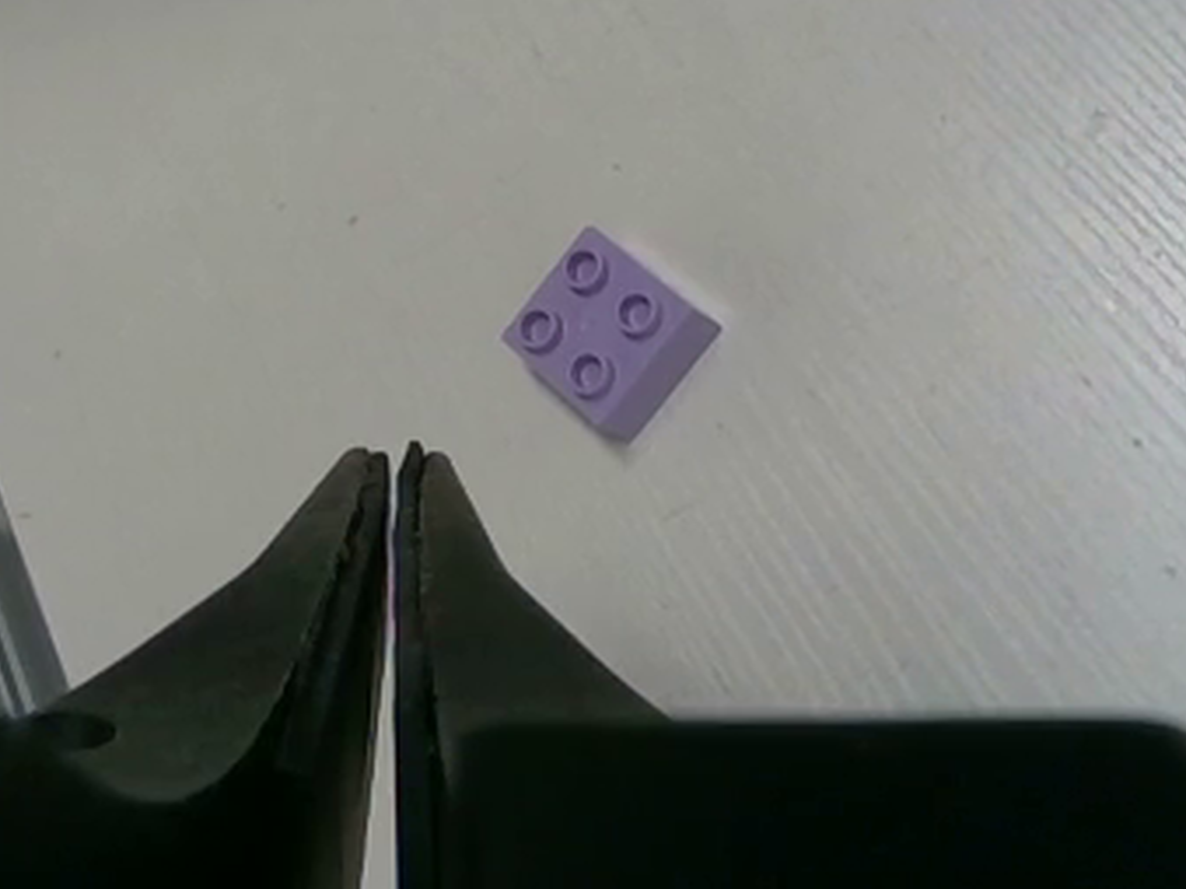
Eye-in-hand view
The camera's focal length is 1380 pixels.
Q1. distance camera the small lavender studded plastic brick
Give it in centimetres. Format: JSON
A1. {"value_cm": 28.6}

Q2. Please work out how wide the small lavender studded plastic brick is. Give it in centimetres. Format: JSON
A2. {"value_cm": 3.6}

